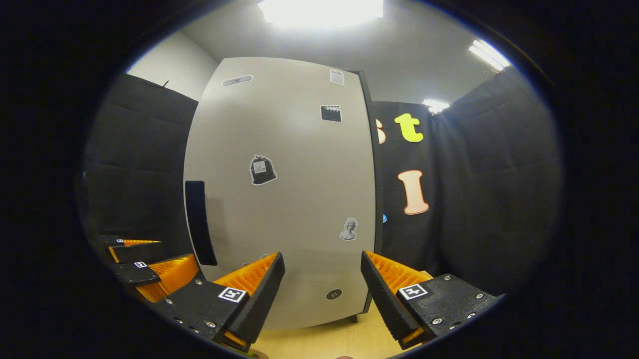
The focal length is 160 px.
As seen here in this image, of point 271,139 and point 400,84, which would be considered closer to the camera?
point 271,139

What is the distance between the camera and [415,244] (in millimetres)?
739

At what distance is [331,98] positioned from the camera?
10.38 inches

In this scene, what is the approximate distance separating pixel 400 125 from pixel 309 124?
97.8 cm

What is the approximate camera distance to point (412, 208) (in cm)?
79.3

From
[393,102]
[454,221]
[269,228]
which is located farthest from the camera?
[393,102]

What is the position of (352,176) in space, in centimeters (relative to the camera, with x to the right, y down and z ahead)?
(5.4, -1.3, 26.5)

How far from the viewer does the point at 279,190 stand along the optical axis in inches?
8.47

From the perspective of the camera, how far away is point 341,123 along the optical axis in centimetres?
26.6

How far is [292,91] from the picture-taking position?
0.233m

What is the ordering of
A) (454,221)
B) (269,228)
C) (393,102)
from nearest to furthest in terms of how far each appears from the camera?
(269,228) < (454,221) < (393,102)

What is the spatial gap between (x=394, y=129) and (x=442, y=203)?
0.628m

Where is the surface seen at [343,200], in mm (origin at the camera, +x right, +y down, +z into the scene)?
(37, 31, 255)

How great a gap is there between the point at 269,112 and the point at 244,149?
0.252 ft

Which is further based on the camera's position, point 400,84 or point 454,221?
point 400,84

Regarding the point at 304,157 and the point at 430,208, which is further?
the point at 430,208

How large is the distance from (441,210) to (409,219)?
237 mm

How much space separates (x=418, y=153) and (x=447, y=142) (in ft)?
0.842

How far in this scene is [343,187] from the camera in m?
0.256

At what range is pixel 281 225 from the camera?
21.2 centimetres

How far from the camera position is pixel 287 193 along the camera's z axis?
219 mm

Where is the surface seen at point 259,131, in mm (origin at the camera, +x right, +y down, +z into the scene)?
(-87, -85, 209)

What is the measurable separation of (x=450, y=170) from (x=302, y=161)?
39.37 inches
